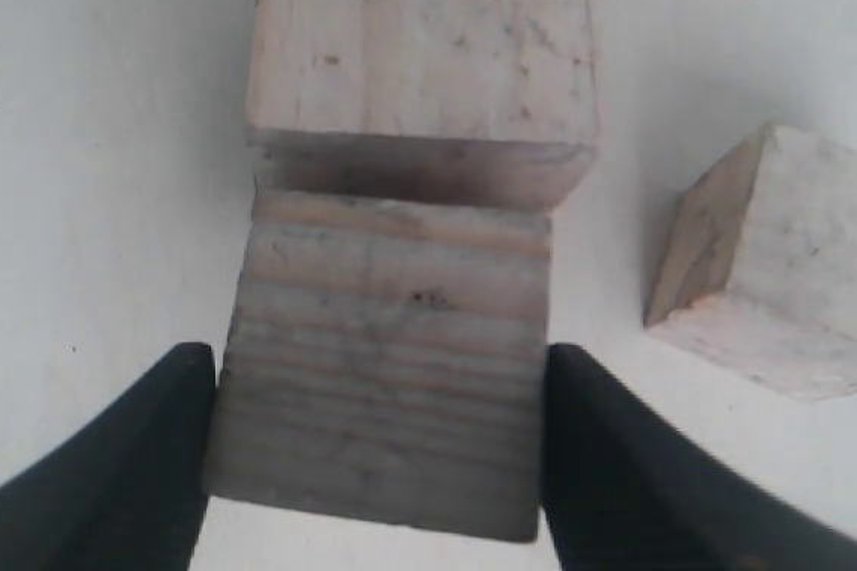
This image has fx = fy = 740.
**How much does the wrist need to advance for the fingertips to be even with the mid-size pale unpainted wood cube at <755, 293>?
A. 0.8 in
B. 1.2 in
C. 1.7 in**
A

